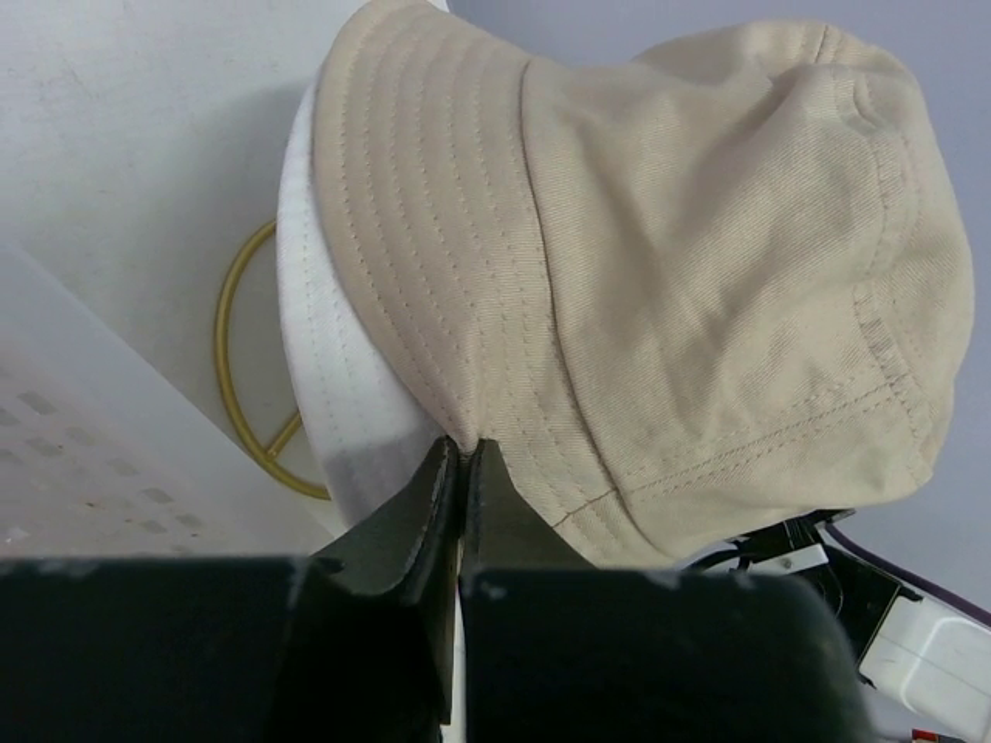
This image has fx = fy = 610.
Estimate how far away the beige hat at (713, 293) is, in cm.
14.5
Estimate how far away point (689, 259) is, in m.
0.133
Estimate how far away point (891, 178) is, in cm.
13.2
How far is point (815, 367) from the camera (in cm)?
13.9
